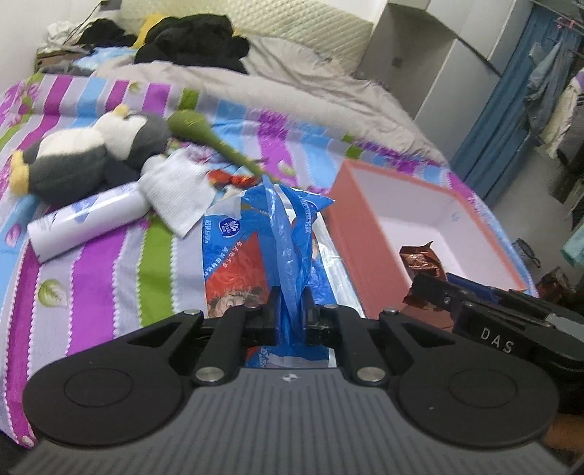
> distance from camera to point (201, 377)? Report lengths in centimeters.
5.6 cm
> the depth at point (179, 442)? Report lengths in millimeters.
35 mm
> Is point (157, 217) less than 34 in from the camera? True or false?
true
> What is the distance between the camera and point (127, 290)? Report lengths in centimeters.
29.4 cm
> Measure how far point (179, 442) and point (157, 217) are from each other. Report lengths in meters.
0.429 m
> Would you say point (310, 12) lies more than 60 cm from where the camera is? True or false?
true
